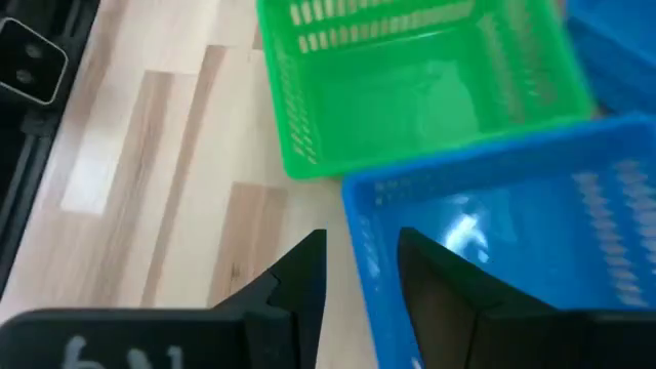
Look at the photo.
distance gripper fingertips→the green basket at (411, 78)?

6.7 inches

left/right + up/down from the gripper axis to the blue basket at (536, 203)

4.9 inches to the right, 1.2 inches down

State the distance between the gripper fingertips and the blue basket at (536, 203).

6.5 inches

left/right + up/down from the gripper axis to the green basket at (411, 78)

1.9 inches to the right, 1.8 inches up

